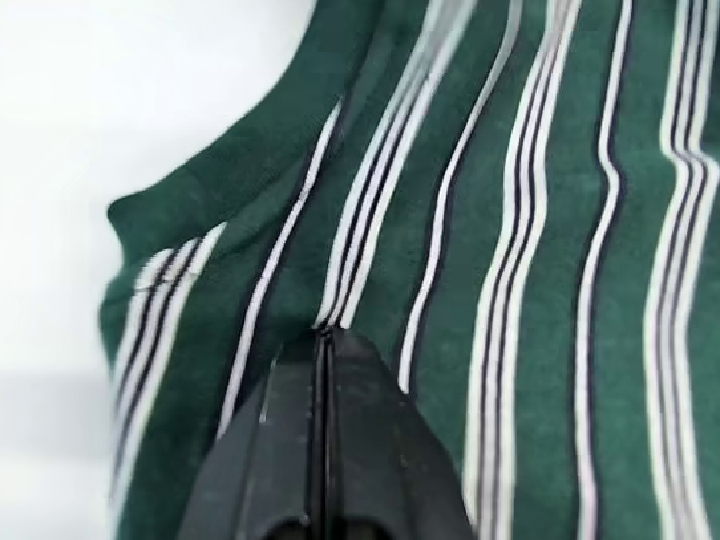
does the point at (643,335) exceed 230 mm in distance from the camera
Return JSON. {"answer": false}
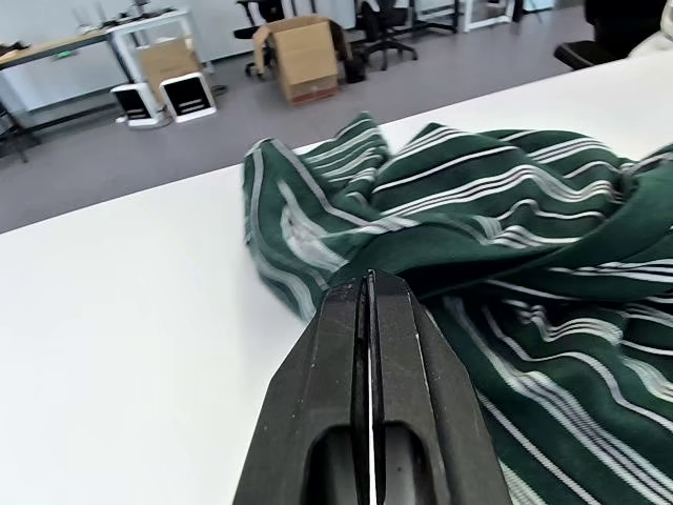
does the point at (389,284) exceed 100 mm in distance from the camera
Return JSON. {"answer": false}
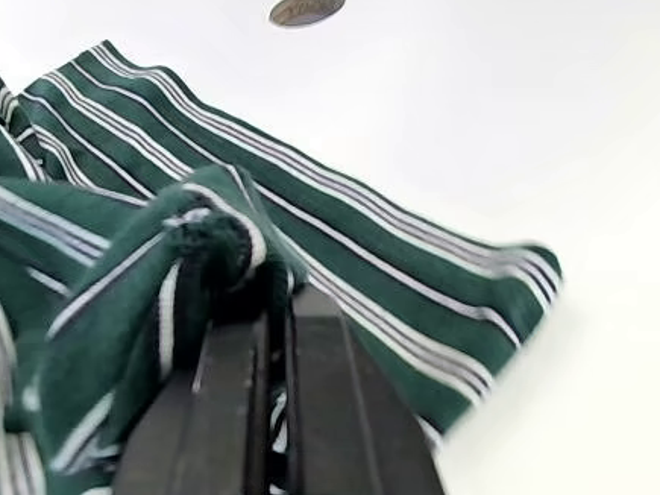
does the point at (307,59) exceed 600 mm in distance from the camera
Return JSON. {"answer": false}
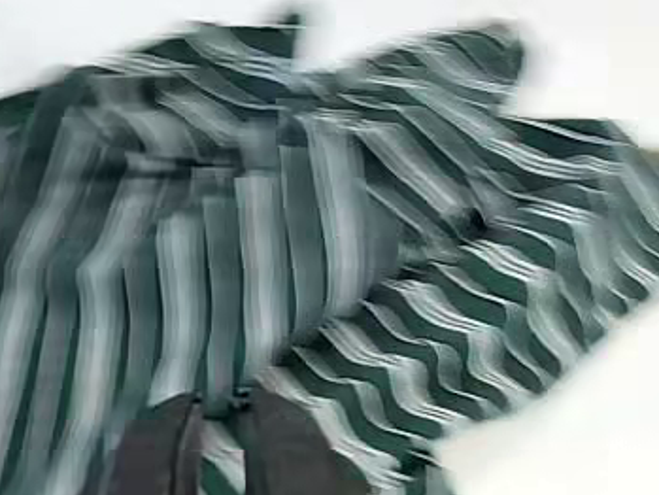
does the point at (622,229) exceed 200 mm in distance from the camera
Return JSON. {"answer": true}
